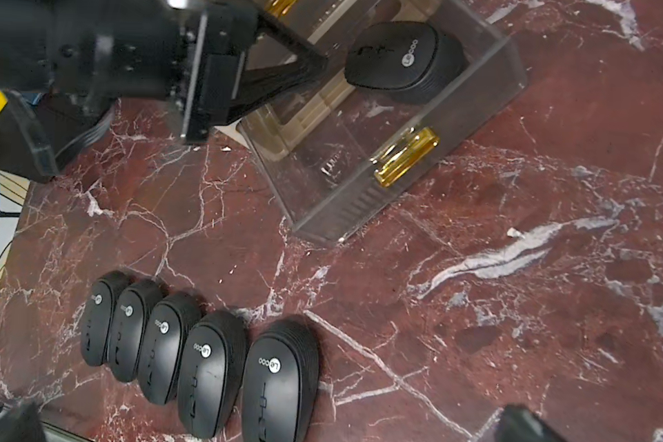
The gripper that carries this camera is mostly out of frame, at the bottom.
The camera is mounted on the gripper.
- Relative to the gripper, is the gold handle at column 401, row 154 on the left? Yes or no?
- no
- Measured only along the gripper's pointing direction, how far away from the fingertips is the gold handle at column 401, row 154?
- 22.9 cm
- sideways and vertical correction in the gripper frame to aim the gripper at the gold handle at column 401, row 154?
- right: 9.4 cm / down: 5.1 cm
